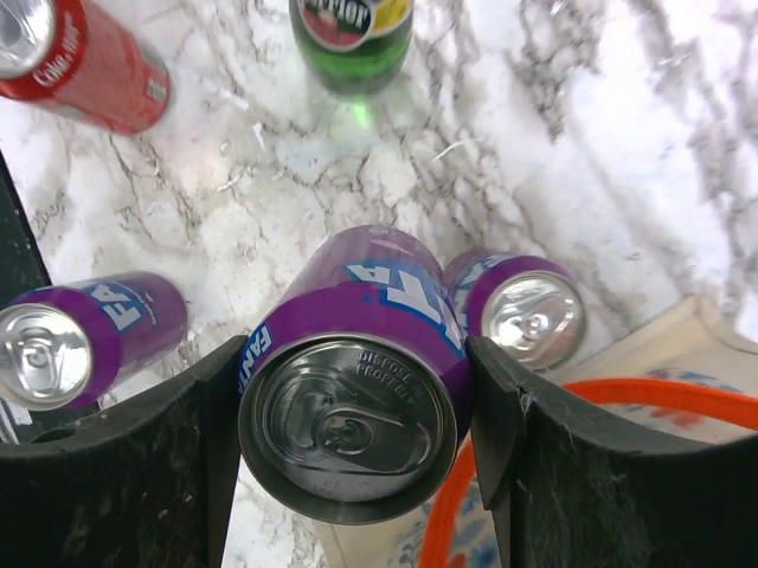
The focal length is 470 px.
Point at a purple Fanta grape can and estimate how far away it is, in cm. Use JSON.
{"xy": [77, 337], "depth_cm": 22.7}
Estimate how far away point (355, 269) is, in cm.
13.6
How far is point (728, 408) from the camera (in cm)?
18.0
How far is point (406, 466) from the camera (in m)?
0.114
